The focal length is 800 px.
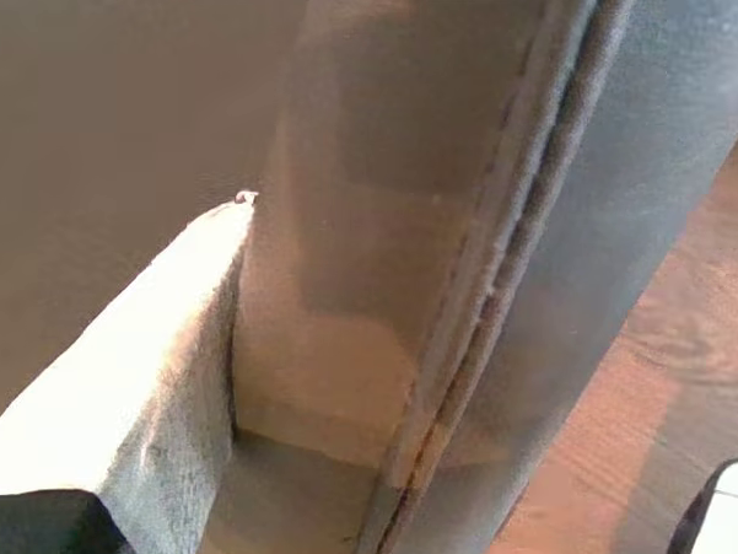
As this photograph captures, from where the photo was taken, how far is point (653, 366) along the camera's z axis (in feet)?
3.31

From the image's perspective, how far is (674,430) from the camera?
94.2cm

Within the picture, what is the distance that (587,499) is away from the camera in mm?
867

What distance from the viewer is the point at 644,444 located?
0.92 m

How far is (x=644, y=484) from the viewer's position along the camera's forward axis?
88.6 centimetres

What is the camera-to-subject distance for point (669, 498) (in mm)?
877
